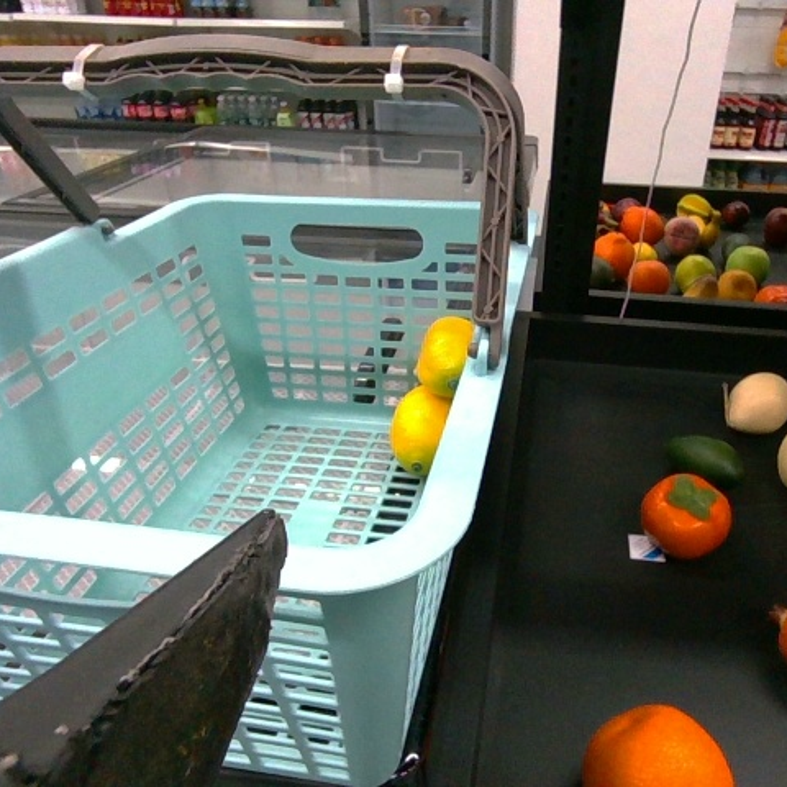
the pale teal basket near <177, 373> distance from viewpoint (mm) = 480
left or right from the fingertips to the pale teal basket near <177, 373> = left
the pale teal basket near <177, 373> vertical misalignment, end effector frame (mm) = down 153
